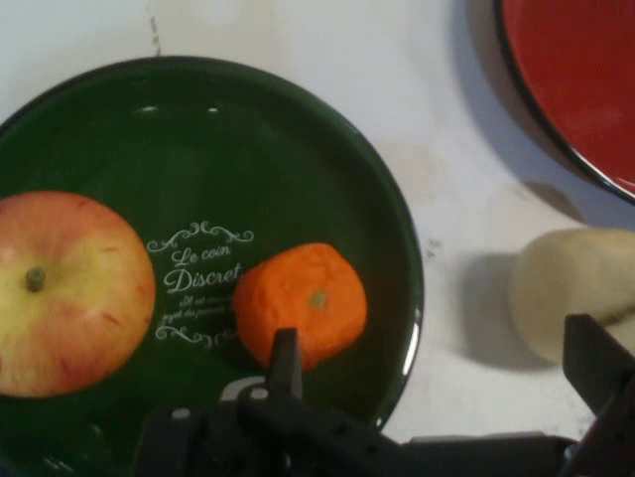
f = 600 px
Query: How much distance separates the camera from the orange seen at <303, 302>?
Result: 26.4 centimetres.
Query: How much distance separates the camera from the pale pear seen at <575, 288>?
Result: 27.4 centimetres.
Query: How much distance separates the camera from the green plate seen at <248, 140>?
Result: 32.5 centimetres.
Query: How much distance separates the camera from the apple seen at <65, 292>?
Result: 22.5 centimetres.
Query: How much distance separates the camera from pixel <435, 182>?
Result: 35.0 centimetres.
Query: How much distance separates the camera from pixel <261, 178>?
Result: 32.3 centimetres.
